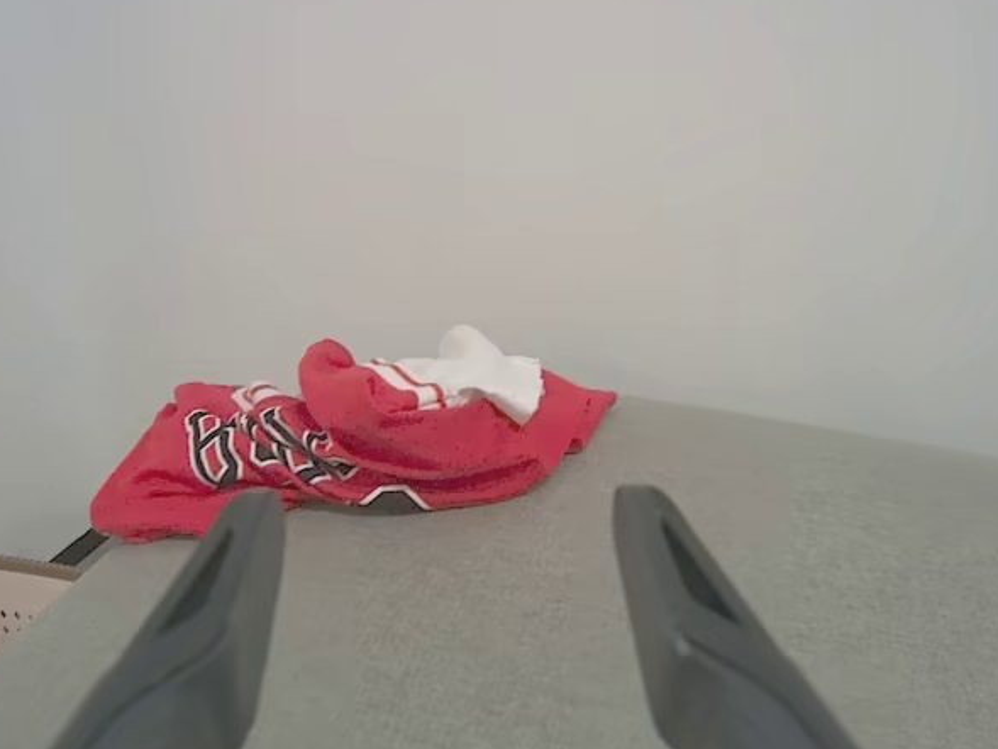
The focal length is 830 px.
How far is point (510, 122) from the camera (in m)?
0.637
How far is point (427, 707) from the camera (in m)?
0.301
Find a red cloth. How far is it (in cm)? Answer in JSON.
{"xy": [348, 446], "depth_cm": 39.0}
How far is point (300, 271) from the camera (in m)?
0.743
